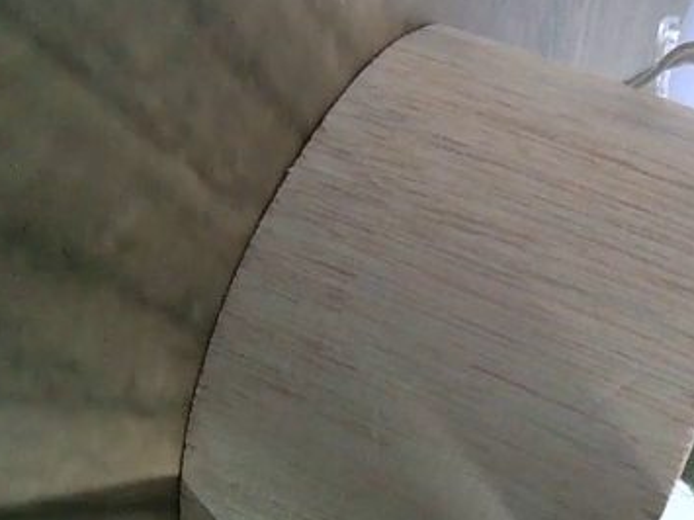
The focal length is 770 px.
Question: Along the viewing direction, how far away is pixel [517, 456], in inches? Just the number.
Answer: 3.0

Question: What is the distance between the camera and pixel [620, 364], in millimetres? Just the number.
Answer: 75

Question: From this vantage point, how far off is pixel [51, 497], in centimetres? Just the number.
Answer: 6.9

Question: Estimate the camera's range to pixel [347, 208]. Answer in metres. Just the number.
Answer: 0.085

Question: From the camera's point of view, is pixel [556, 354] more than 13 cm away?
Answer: no

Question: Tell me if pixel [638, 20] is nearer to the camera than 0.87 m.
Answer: yes

